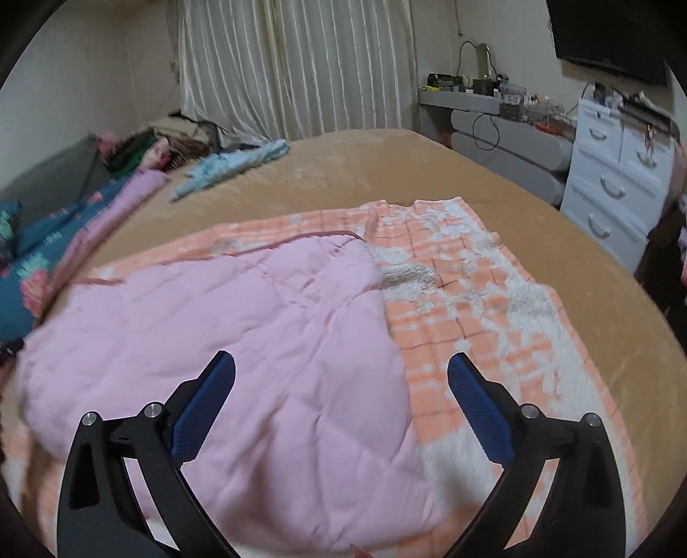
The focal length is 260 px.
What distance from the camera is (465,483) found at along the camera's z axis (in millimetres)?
136

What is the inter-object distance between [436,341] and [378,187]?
0.430 metres

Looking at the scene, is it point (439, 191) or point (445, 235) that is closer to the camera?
point (445, 235)

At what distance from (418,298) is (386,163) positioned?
1.913 ft

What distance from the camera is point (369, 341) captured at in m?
0.158

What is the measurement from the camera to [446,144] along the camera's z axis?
2093 mm

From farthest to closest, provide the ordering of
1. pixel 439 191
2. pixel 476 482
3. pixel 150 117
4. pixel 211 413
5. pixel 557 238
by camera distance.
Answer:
pixel 150 117 > pixel 439 191 > pixel 557 238 > pixel 476 482 > pixel 211 413

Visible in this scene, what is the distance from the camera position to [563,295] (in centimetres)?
25.4

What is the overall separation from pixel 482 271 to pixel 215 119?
8.639 feet

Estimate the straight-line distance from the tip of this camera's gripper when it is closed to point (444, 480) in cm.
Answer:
13.4

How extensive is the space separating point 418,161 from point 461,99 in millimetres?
1384

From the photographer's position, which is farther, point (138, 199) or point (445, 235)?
point (138, 199)

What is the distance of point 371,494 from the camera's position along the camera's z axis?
0.100 metres

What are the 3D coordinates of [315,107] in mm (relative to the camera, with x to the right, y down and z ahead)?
(-244, -1625, 2063)

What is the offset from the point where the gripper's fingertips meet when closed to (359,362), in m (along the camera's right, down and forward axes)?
(0.009, 0.011, 0.020)

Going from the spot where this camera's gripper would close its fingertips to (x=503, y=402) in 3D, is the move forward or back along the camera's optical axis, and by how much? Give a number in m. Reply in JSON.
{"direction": "back", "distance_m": 0.061}

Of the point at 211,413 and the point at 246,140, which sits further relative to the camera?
the point at 246,140

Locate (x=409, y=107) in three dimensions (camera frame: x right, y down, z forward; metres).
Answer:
(0.664, -1.711, 2.108)

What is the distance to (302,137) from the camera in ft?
7.391

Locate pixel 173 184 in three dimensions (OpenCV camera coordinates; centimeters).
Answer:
(-85.8, -49.8, 108.0)

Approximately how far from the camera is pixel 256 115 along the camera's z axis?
2.016 m

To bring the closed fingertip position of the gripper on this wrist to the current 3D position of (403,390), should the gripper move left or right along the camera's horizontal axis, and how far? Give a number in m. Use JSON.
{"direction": "right", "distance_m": 0.034}

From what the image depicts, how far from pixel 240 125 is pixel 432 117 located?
188.9cm

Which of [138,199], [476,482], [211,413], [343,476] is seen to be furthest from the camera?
[138,199]

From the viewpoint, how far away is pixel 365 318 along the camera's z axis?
0.568 ft

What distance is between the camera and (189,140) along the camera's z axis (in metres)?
1.632

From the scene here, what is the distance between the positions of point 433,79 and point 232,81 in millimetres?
1915
